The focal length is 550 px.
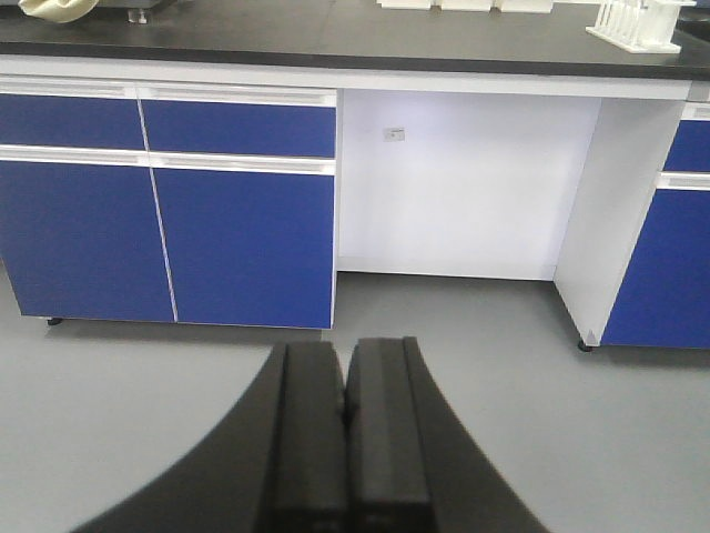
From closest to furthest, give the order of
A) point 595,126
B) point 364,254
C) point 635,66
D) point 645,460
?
point 635,66 < point 645,460 < point 595,126 < point 364,254

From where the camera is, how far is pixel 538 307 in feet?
5.120

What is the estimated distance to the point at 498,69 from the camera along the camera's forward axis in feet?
3.311

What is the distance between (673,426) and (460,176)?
0.768 metres

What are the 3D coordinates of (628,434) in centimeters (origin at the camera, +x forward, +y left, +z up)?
(118.8, -60.8, -41.5)

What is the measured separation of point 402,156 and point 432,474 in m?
1.441

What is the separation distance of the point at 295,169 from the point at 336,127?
0.406 ft

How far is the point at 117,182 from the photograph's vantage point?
1180 millimetres

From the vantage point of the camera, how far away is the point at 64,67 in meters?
1.053

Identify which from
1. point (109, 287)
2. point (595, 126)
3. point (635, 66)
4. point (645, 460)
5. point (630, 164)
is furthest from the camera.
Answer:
point (595, 126)

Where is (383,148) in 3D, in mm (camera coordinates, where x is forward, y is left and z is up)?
(1477, -105, 249)

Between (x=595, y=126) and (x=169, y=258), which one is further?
(x=595, y=126)

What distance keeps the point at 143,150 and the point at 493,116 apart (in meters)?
0.855

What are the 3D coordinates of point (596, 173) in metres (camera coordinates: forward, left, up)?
(1.394, -0.633, 0.169)

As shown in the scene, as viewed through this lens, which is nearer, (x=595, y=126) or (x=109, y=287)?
(x=109, y=287)

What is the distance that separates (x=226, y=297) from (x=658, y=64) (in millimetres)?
1013

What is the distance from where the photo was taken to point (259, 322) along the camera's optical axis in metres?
1.351

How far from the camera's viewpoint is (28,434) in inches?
44.91

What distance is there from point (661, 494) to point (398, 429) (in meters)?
1.234

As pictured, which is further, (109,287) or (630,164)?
(109,287)

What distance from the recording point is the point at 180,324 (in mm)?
1439

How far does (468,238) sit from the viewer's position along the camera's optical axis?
5.259 ft

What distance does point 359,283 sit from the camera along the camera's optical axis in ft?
5.426
